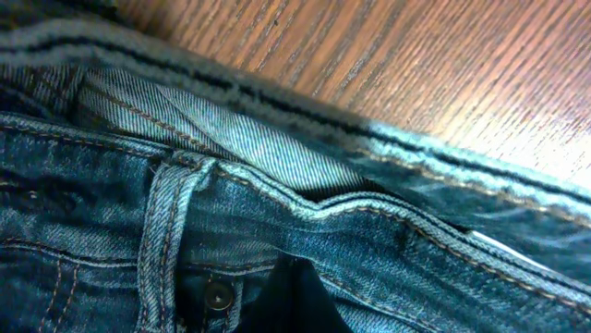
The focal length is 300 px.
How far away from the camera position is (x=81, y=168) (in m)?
0.098

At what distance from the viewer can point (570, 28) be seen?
0.285 feet

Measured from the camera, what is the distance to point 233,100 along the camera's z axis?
0.305ft

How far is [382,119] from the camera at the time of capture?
0.093 metres

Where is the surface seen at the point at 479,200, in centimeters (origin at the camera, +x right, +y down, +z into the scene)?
(5.8, 1.1, 9.2)

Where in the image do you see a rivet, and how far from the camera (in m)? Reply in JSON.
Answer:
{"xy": [219, 296], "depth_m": 0.102}

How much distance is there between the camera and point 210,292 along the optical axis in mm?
102

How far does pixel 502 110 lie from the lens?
90mm

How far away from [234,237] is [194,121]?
40 mm

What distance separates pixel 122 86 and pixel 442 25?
101mm

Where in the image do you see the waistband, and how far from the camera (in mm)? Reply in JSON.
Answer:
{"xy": [305, 208], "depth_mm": 94}

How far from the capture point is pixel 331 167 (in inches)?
3.76

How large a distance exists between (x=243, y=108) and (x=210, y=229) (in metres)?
0.041

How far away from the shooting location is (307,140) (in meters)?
0.093

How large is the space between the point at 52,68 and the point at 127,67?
2.5 cm

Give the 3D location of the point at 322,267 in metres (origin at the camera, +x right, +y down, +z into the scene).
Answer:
(0.010, 0.034, 0.099)
